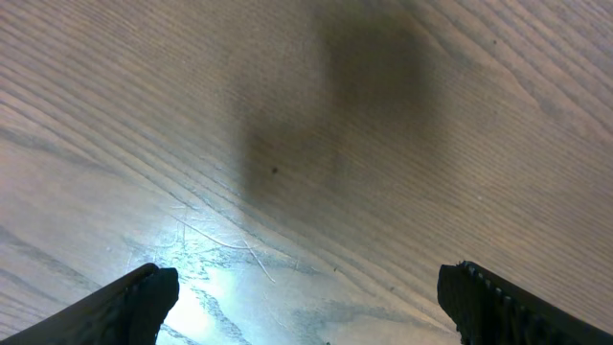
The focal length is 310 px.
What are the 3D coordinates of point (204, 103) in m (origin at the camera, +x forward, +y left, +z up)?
(0.201, 0.068, 0.045)

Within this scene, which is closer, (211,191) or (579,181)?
(211,191)

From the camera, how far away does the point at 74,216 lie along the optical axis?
0.625 ft

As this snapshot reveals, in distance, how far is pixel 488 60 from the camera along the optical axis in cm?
22.8

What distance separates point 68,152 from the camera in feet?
0.624

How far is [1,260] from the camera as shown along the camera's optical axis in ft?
0.607

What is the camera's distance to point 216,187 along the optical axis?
202 mm

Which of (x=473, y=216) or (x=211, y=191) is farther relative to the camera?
(x=473, y=216)

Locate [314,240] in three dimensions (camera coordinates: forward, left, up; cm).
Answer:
(21.0, -0.4, -4.5)

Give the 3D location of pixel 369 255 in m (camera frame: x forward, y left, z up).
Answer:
(0.215, -0.041, -0.057)

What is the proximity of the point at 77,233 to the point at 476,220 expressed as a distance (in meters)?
0.268

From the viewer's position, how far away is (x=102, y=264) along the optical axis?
0.192 m

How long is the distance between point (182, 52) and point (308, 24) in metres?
0.085

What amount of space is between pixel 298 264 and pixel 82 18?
0.207m

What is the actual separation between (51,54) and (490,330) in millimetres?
259

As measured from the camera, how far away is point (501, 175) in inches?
9.01

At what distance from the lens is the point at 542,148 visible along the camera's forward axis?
0.767ft

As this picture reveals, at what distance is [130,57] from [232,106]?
70 mm

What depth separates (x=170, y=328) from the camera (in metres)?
0.198

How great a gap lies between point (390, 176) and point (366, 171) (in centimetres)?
1.8

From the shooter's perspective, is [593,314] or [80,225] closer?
[80,225]
